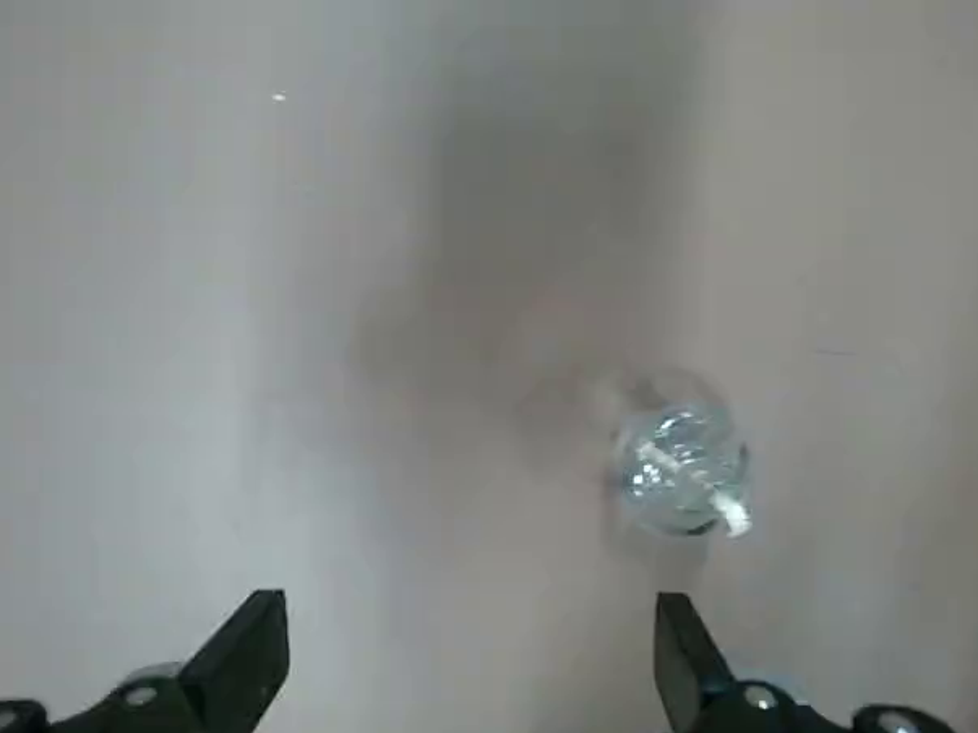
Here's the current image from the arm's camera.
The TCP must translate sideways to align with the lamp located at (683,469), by 109 millimetres to the right.
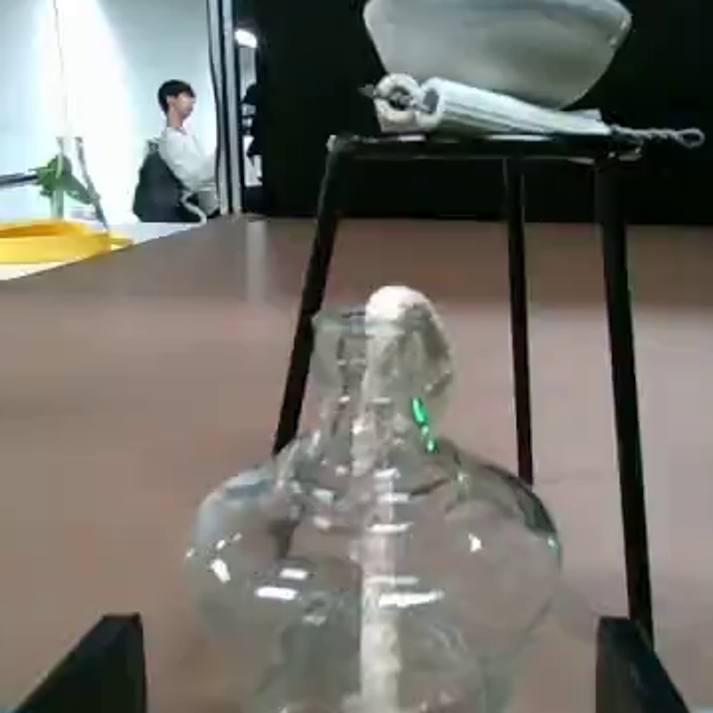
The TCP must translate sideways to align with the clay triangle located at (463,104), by 18 millimetres to the right.
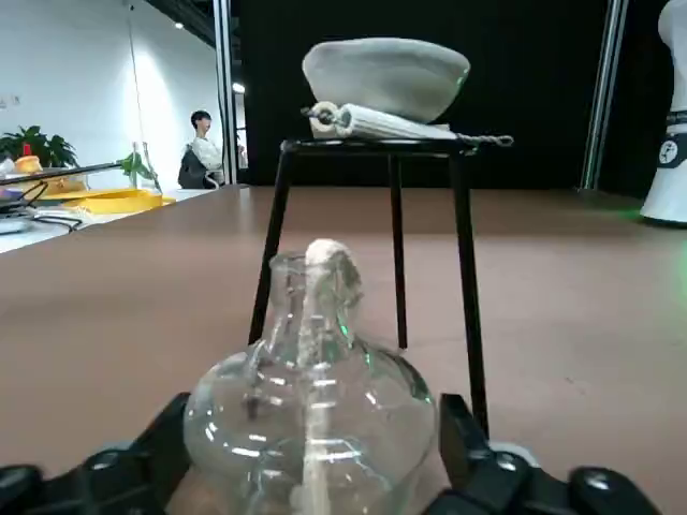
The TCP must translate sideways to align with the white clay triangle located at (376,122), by 19 millimetres to the right.
